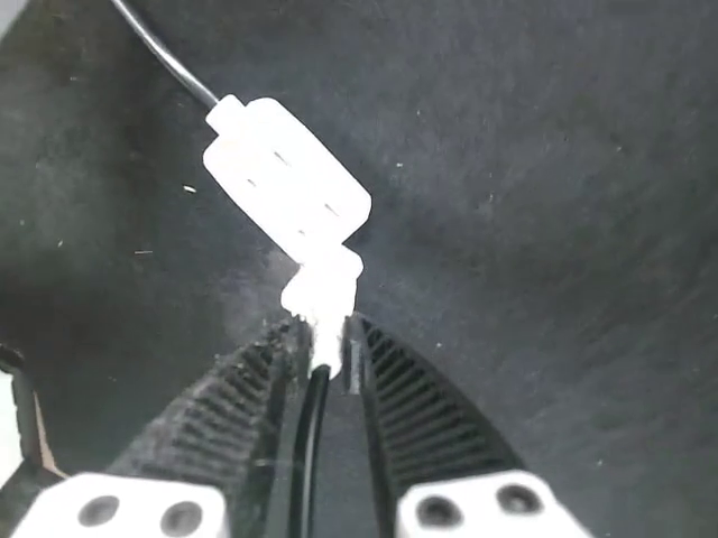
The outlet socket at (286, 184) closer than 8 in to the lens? Yes
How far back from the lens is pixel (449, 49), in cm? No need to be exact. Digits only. 15
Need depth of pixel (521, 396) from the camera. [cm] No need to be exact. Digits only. 20
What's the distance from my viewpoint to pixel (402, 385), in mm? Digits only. 103
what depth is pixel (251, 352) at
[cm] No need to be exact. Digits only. 11
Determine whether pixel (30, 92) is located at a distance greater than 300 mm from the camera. No
